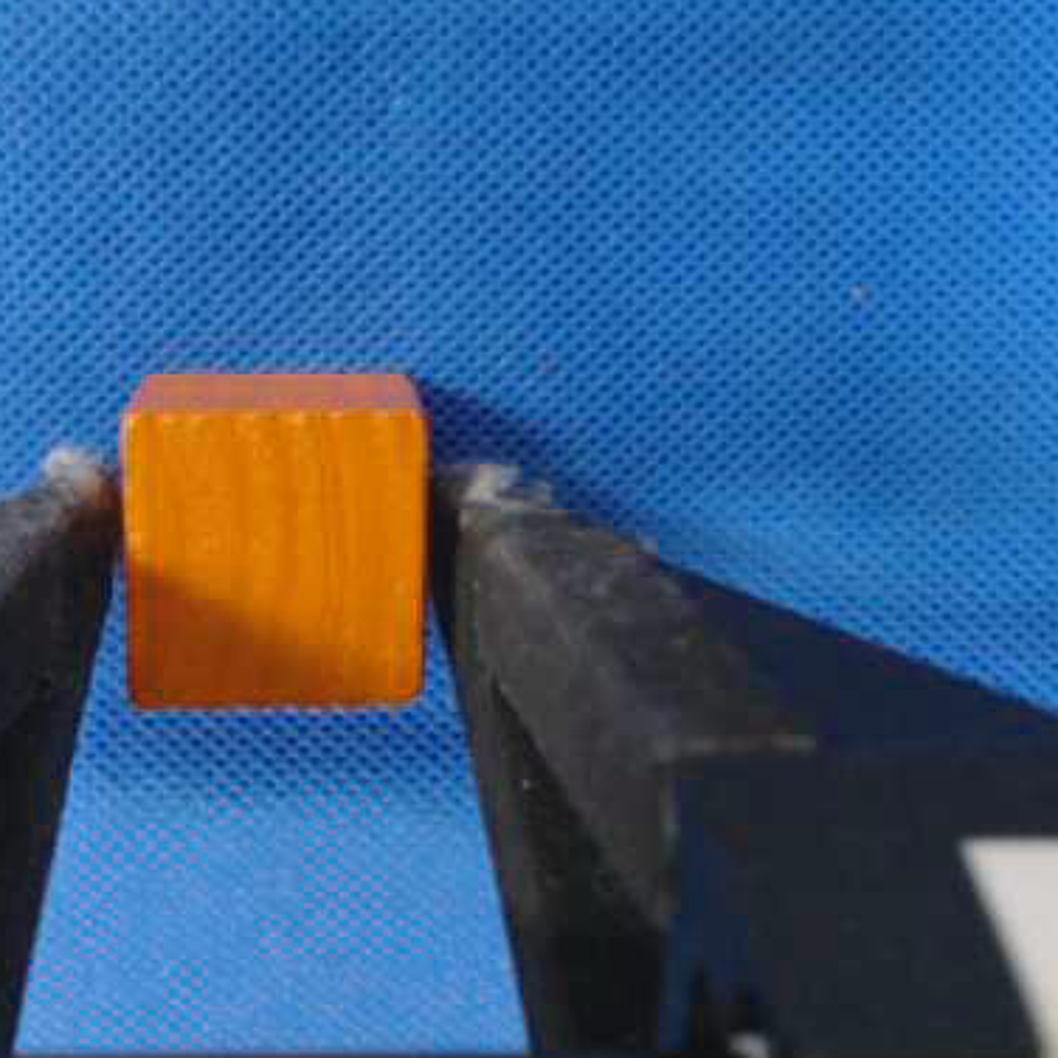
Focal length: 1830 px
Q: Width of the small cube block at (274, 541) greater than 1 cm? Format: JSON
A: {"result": true}
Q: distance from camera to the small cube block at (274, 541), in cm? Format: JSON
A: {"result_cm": 16}
